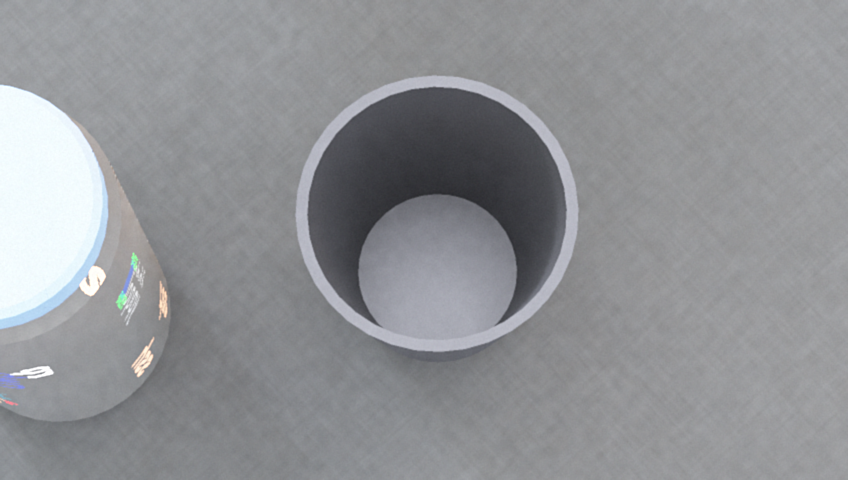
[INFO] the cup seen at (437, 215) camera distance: 816 mm
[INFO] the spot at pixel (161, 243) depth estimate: 819 mm
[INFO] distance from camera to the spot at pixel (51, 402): 769 mm
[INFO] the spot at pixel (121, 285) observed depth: 706 mm
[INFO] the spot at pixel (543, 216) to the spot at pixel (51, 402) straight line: 142 mm
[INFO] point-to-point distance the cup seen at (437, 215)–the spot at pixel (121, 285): 136 mm
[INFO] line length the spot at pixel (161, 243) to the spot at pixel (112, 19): 69 mm
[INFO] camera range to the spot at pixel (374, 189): 794 mm
